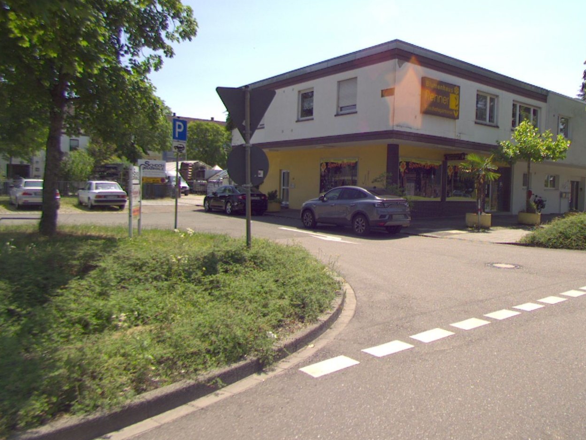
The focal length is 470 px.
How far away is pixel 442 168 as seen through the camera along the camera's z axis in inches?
881

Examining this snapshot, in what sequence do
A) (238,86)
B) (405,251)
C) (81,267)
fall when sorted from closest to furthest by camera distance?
1. (81,267)
2. (238,86)
3. (405,251)

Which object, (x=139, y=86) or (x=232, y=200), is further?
(x=232, y=200)

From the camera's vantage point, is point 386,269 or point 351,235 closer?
point 386,269

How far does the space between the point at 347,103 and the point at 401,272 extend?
12858mm

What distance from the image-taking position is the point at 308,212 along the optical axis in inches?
674

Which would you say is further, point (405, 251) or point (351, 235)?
point (351, 235)

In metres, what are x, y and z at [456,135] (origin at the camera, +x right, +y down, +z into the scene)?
(7.20, -3.58, 19.77)

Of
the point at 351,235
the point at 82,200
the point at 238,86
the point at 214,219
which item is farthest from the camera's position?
the point at 82,200

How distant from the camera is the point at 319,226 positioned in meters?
17.8

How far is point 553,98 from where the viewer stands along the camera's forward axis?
24074 millimetres

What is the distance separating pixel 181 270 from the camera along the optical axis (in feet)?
18.8

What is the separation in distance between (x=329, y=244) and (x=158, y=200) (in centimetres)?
2438

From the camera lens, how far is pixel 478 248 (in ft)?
39.4

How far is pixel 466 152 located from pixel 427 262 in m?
13.5

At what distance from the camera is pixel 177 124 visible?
45.3 ft

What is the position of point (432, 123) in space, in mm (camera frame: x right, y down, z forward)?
(5802, -3863, 18836)

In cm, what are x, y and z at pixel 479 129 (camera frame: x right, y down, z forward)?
(860, -402, 2065)

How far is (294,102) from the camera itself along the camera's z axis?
23.4m

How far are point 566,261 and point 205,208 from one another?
1887cm

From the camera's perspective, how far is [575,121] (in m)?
25.6

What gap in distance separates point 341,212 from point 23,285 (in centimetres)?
1170

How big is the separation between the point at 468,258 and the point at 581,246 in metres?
4.83
